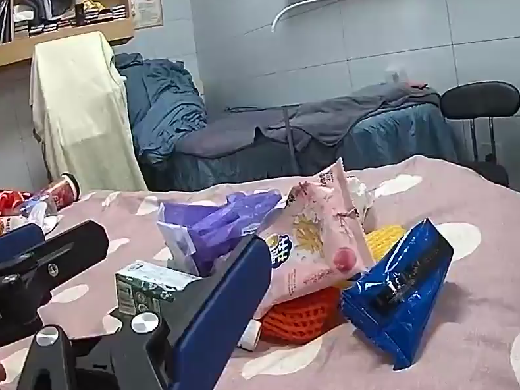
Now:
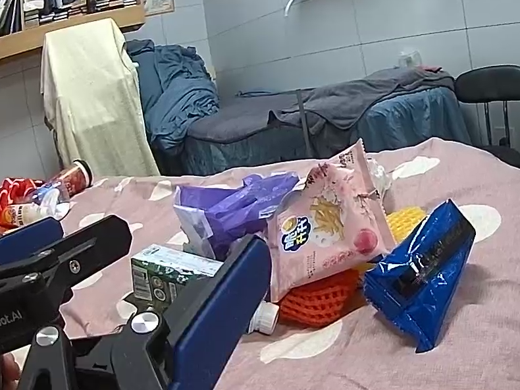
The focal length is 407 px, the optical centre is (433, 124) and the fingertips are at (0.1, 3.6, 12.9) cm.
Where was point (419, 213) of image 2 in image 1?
[399, 232]
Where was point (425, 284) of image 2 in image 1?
[402, 303]
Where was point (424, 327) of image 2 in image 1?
[402, 345]
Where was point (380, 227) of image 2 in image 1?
[359, 246]
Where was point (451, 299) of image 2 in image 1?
[428, 317]
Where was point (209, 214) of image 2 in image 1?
[192, 231]
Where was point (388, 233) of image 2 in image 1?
[367, 252]
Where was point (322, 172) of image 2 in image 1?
[302, 190]
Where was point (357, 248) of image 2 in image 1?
[336, 266]
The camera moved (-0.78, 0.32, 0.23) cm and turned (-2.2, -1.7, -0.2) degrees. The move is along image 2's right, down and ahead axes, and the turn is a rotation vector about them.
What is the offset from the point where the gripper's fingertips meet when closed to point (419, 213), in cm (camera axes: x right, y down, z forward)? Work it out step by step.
In image 1: (399, 232)
Lens distortion: small
Without the rotation = (399, 232) rotated by (2.2, 1.7, 0.2) degrees = (411, 215)
Parallax in x = 411 - 419 = -8 px, too small to triangulate
Depth by eye ≈ 37.0 cm
Right of the camera ≈ -1.3 cm
Down from the camera ≈ 8.3 cm
From the fingertips = (right, down, depth) - fingertips = (-1.3, 8.3, 37.0) - (0.1, 3.6, 12.9) = (-1.4, 4.7, 24.1) cm
Would closing now pinch that exact spot? no
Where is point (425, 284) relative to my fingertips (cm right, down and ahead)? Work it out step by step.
In image 1: (402, 303)
Lens distortion: too large to triangulate
Depth by eye ≈ 23.9 cm
Right of the camera ≈ -0.5 cm
Down from the camera ≈ 10.0 cm
From the fingertips = (right, down, depth) - fingertips = (-0.5, 10.0, 23.9) - (0.1, 3.6, 12.9) = (-0.6, 6.4, 11.0) cm
Would closing now pinch that exact spot? no
